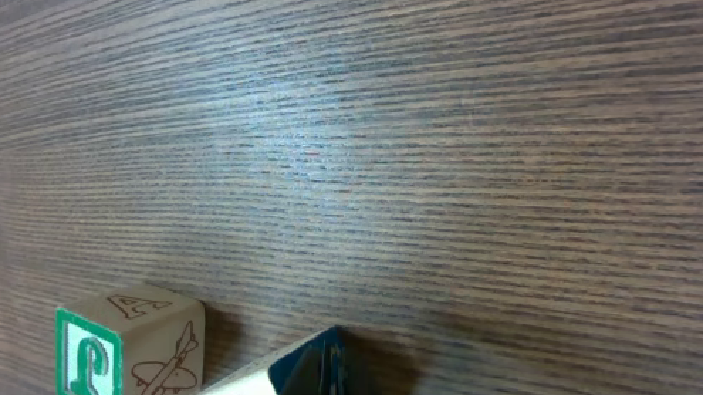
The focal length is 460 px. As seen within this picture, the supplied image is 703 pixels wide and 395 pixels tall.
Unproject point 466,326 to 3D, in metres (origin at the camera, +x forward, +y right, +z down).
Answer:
(0.105, 0.026, 0.029)

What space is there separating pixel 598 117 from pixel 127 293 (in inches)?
5.39

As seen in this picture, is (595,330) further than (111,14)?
No

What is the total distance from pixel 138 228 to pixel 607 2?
0.14 metres

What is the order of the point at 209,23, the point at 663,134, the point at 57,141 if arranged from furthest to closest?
the point at 57,141 > the point at 209,23 > the point at 663,134

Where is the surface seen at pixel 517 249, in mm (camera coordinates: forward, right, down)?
(99, 35, 11)

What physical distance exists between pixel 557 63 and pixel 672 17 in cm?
1.9

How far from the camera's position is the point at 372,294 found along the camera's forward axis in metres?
0.12

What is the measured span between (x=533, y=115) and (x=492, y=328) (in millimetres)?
47

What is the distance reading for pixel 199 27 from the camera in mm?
133

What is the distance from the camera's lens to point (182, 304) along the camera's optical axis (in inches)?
5.38

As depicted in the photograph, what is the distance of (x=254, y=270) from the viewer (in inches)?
5.17

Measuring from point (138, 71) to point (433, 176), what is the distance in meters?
0.10

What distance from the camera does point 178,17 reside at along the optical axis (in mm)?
136

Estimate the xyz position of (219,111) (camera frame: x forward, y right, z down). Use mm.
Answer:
(132, -38, -25)

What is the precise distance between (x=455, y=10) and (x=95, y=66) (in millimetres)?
125

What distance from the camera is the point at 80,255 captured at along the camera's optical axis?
170 millimetres

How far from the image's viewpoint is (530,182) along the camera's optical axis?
96 millimetres

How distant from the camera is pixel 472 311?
0.10 meters

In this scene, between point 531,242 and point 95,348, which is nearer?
point 531,242

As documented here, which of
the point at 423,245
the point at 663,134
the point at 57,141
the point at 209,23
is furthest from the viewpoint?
the point at 57,141

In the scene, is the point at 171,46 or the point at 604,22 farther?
the point at 171,46

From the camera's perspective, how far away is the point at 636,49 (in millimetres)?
86
